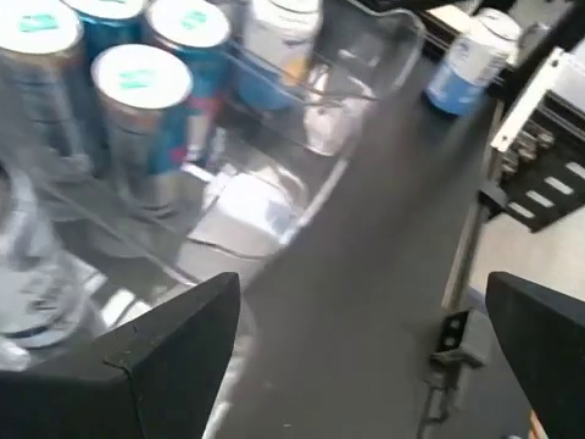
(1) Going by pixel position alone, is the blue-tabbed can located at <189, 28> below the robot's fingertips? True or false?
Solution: False.
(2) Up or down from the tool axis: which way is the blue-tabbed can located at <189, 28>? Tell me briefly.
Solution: It's up.
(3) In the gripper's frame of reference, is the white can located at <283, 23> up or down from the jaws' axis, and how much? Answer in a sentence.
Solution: In end-effector coordinates, the vertical delta from the gripper's pointing axis to the white can located at <283, 23> is 10.3 centimeters up.
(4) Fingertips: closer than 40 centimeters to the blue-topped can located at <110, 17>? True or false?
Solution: True
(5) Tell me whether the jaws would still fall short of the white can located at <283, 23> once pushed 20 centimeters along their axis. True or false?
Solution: True
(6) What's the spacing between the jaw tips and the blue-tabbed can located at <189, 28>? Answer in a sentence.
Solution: Measured at the fingertips, my distance to the blue-tabbed can located at <189, 28> is 24.5 centimeters.
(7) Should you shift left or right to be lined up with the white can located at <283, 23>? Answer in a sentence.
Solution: The side of the gripper that the white can located at <283, 23> is on is the left.
